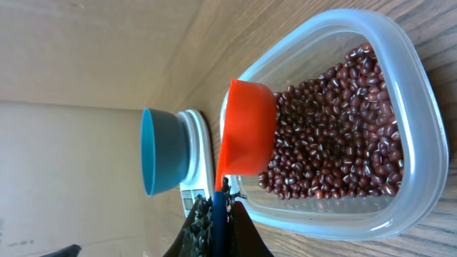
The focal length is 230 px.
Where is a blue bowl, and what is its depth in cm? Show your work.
Location: (164, 135)
Opposite edges: (164, 111), (164, 190)
Span in the image = 190 − 111 = 79 px
Physical span ≈ 14.0 cm
Depth = focal length × physical span ÷ span in the image = 230 × 14.0 ÷ 79 = 40.8 cm
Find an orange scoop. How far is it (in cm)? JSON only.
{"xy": [248, 138], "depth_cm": 11.8}
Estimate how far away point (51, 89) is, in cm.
83.5
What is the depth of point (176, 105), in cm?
63.6
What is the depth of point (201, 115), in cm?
47.1
